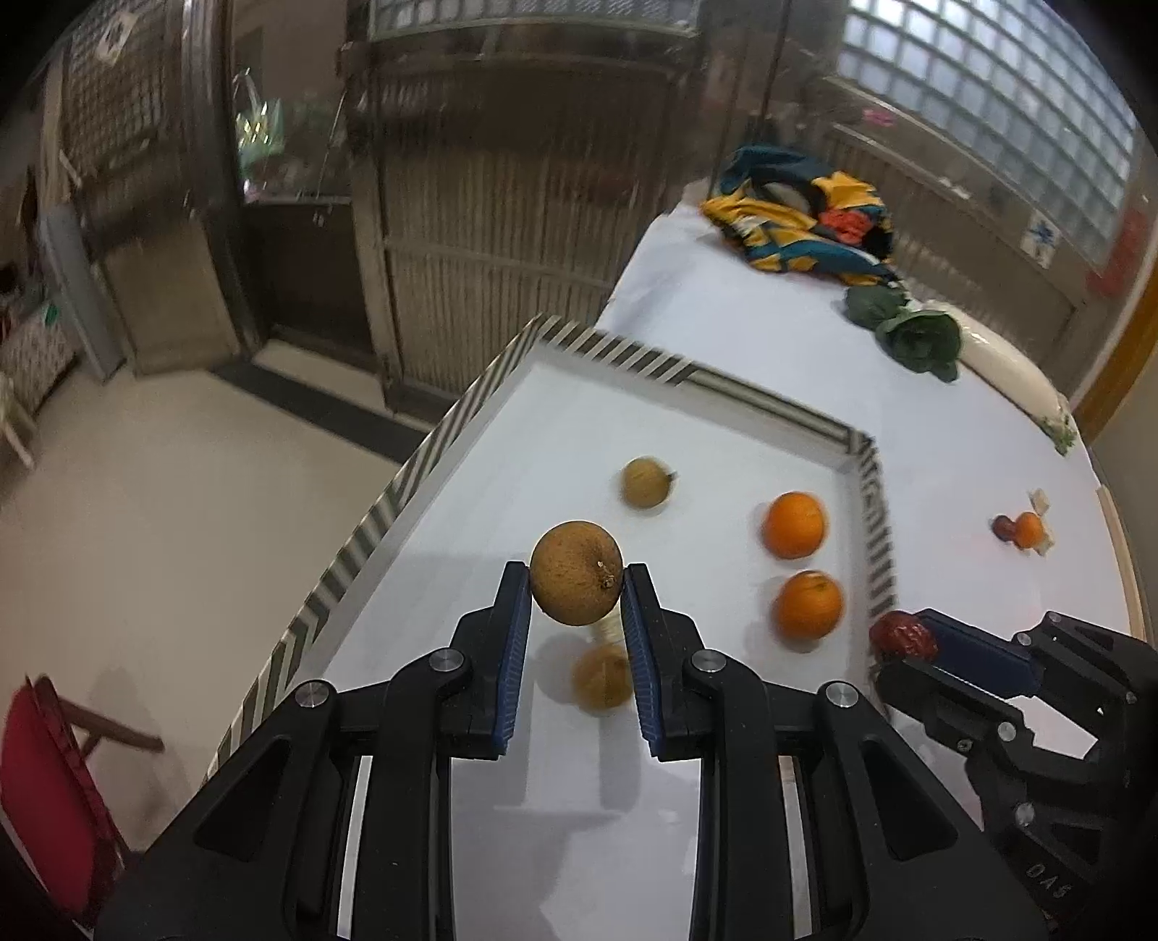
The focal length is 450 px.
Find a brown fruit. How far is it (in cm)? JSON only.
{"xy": [577, 563], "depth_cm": 11.0}
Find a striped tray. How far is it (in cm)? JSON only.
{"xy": [677, 384], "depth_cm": 25.8}
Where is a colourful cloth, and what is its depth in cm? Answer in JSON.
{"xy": [842, 237], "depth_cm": 44.0}
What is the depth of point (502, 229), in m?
0.786
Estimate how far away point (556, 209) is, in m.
0.718
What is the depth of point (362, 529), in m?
0.156
